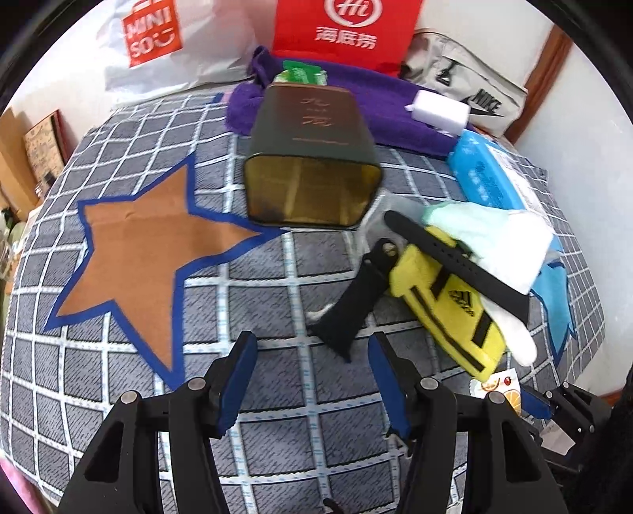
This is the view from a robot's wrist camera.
Please tell me the depth of the spot at x=153, y=382 as seen from the camera. A rough figure will do.
Answer:
107 mm
Please tell me the depth of the purple towel at x=380, y=102 as seen from the camera. A rough figure will do.
Answer:
292 mm
Please tell me the depth of the dark tin at x=312, y=165 as seen from the camera. A rough figure will do.
Answer:
120 mm
Please tell me the depth of the spot at x=163, y=296 as seen from the camera. A rough figure will do.
Answer:
129 mm
